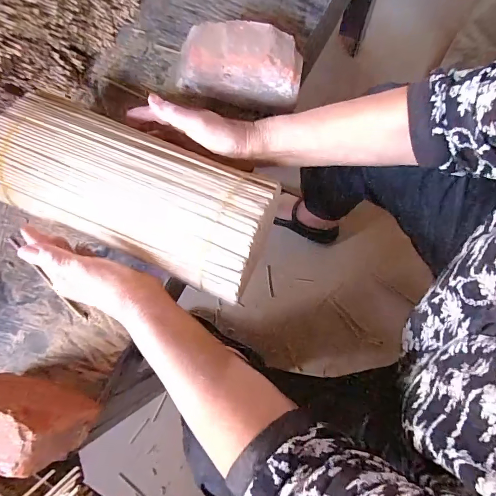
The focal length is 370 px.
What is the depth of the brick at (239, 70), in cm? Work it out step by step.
Opposite edges: (178, 64), (302, 64)
Physical span ≈ 16.2 cm
Apparent span = 302 - 178 = 124 px
Distance from the camera = focal length · physical span / apparent span = 370 · 16.2 / 124 = 48.3 cm
